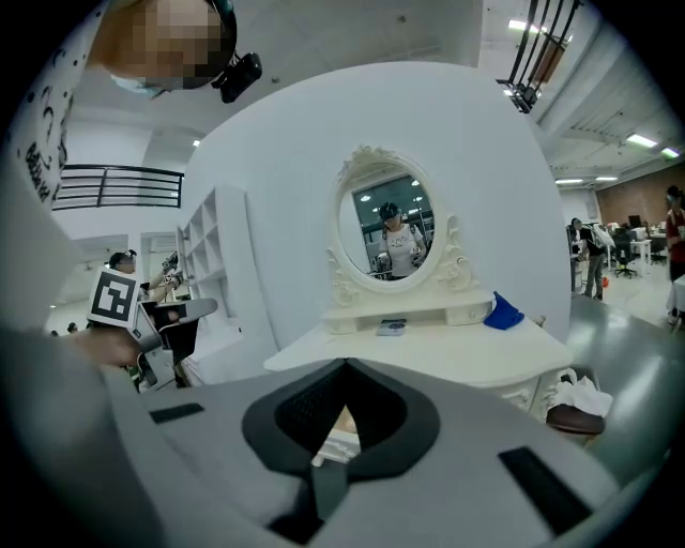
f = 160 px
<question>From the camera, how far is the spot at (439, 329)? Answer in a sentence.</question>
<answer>It's 547 millimeters away.</answer>
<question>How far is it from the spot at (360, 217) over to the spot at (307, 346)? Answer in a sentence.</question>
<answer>It comes to 650 millimeters.</answer>
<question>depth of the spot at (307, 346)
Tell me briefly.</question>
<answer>670 millimeters, roughly.</answer>
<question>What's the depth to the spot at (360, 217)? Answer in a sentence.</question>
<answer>It's about 768 millimeters away.</answer>
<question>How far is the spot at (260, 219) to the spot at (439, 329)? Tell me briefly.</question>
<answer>About 1269 millimeters, straight-line.</answer>
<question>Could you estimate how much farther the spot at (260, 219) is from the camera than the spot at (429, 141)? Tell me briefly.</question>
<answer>525 millimeters more distance.</answer>
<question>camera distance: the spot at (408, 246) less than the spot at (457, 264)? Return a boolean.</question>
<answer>false</answer>
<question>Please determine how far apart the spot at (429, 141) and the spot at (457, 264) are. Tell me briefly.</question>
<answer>Roughly 563 millimeters in a straight line.</answer>
